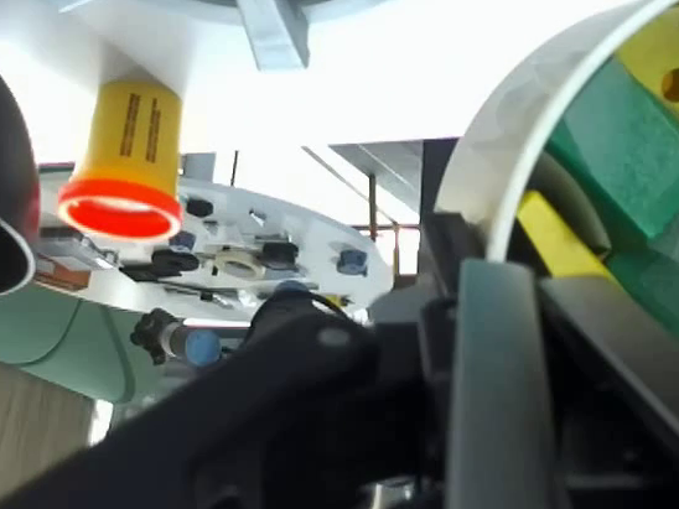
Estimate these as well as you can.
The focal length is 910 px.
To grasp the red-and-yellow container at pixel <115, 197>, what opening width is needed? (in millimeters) Approximately 40 millimeters
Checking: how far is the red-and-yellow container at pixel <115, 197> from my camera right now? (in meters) Approximately 0.361 meters
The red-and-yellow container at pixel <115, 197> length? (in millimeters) Approximately 68 millimeters
